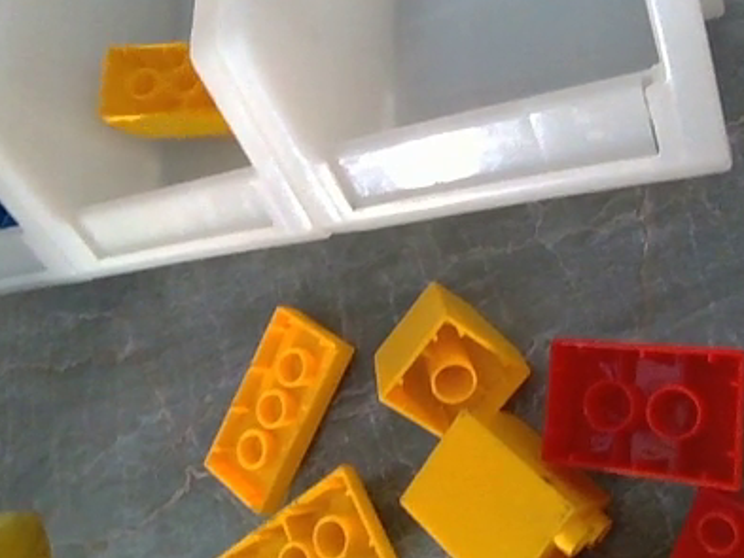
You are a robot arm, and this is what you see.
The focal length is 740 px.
- To stack the red studded plastic brick at pixel x=654, y=411 on top of the yellow brick at pixel x=322, y=551, which way across the picture must the red studded plastic brick at pixel x=654, y=411 be moved, right or left?
[a] right [b] left
- b
- Scanning the photo bottom row first and moving up, which gets encountered later, the yellow brick at pixel x=322, y=551 or the red studded plastic brick at pixel x=654, y=411?
[a] the red studded plastic brick [b] the yellow brick
- a
- If the gripper needs to retreat from the red studded plastic brick at pixel x=654, y=411, does it go right or left from the camera's viewpoint?
[a] right [b] left
- b
